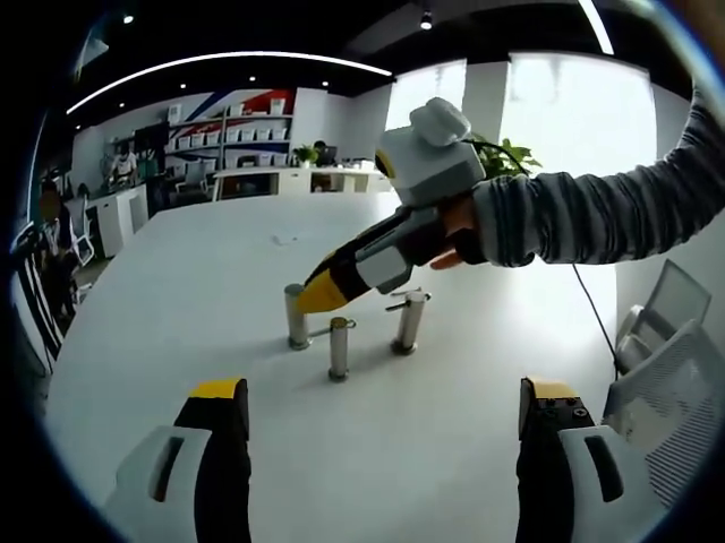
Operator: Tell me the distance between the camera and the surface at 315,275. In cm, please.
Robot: 21.8cm
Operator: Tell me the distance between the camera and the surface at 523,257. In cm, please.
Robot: 16.1cm
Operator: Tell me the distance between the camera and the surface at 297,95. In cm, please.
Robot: 399.7cm
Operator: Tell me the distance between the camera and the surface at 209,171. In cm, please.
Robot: 358.0cm
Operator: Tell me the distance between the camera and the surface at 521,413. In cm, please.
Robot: 8.4cm
